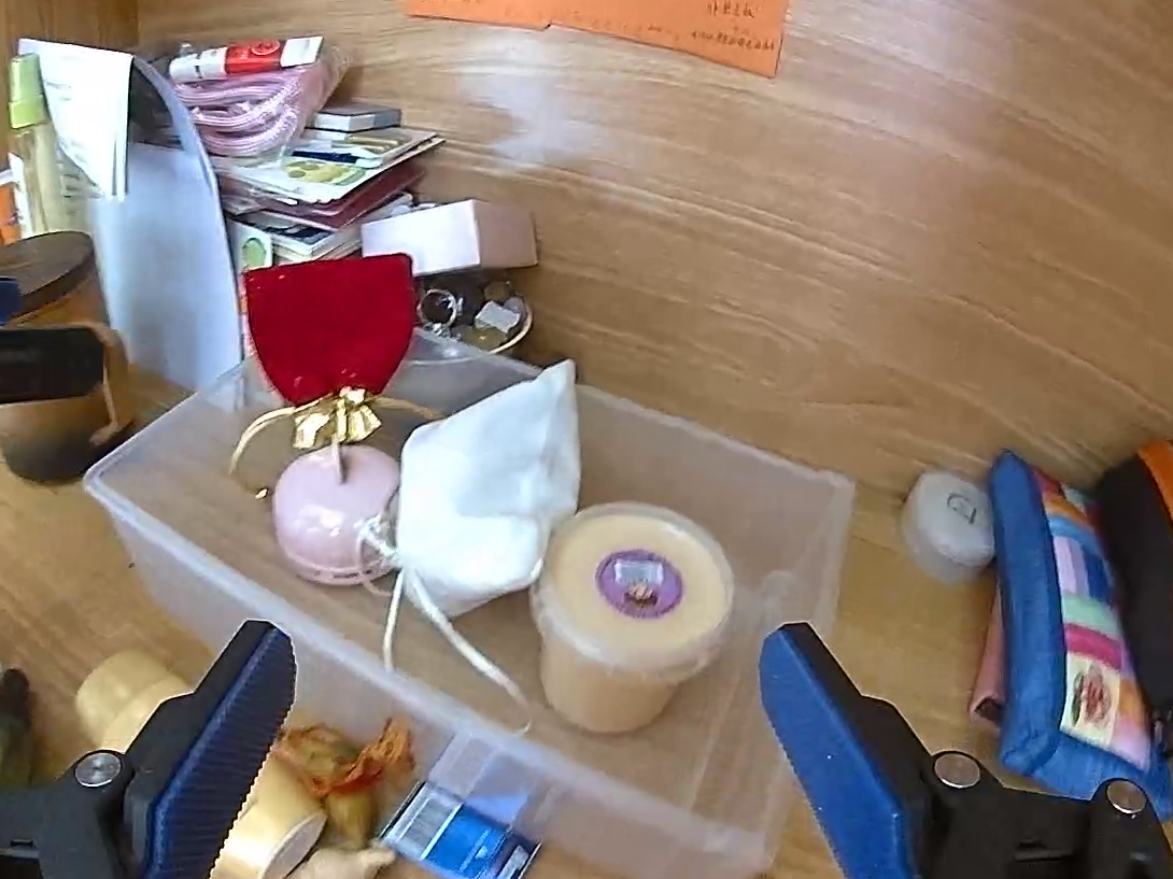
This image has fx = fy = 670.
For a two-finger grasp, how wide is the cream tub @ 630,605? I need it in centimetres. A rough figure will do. 6 cm.
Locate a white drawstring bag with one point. 490,485
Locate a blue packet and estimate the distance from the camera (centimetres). 464,840, 19 cm
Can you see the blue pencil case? Yes.
